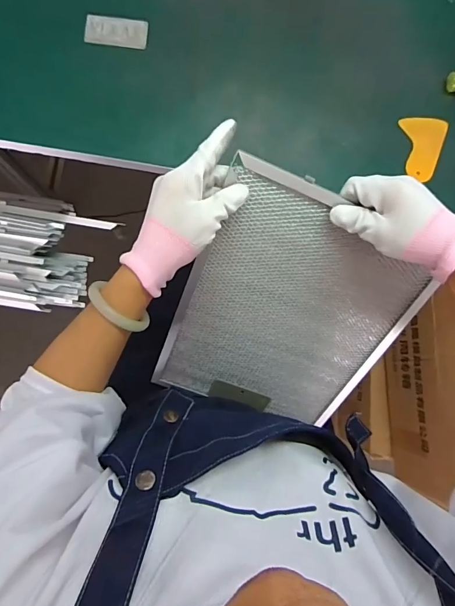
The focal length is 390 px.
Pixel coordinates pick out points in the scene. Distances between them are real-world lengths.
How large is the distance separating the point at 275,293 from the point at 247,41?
347 millimetres

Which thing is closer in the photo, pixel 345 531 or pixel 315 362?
pixel 345 531

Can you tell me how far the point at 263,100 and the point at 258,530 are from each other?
1.611 feet

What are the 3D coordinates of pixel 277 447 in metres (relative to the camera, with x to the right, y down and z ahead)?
(0.042, 0.123, 0.330)

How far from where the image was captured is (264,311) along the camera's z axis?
463 millimetres

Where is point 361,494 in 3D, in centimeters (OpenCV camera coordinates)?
(10.7, 15.3, 31.0)

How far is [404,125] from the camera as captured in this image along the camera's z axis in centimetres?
52.2

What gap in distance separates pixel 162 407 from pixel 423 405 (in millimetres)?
560

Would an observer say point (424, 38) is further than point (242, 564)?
Yes

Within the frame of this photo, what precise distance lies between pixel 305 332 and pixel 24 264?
429mm

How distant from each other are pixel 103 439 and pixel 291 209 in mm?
288

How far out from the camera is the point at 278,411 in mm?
564

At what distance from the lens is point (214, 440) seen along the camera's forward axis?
1.035 ft

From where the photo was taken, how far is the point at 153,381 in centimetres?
55.4

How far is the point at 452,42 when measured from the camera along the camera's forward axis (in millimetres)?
545

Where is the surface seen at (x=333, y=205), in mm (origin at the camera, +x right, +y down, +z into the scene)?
(102, -94, 373)

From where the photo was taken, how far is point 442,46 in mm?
542

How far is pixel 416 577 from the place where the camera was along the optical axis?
0.799 feet

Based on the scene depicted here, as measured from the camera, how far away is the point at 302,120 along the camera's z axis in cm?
51.9

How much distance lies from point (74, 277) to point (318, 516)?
20.08 inches

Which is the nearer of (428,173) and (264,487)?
(264,487)

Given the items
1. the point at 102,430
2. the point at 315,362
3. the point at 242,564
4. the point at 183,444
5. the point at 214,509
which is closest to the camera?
the point at 242,564

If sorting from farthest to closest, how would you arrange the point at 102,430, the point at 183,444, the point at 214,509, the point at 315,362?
1. the point at 315,362
2. the point at 102,430
3. the point at 183,444
4. the point at 214,509
